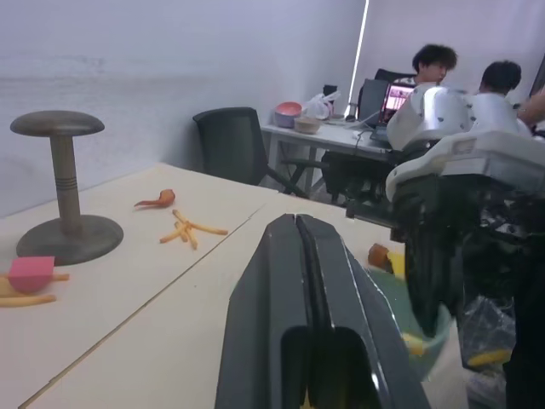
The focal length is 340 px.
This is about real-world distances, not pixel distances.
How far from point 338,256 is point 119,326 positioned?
0.373 meters

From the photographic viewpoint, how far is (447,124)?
0.246 meters

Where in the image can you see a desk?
(347,138)

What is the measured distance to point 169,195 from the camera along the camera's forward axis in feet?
2.317

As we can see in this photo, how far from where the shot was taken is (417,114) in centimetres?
26.5

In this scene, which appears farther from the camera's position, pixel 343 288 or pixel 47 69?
pixel 47 69

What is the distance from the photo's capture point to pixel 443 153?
0.201m

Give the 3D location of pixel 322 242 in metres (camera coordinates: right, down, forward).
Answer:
(0.011, 0.008, 0.076)

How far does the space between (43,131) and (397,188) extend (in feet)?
1.422

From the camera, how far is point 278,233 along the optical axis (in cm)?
8.1

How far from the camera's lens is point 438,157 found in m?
0.203

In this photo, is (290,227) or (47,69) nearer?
(290,227)

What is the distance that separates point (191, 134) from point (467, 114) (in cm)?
81.7

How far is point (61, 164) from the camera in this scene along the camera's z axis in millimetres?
449

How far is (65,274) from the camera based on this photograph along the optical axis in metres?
0.437

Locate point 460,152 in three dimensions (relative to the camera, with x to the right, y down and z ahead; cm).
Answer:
(10.8, -3.1, 19.1)
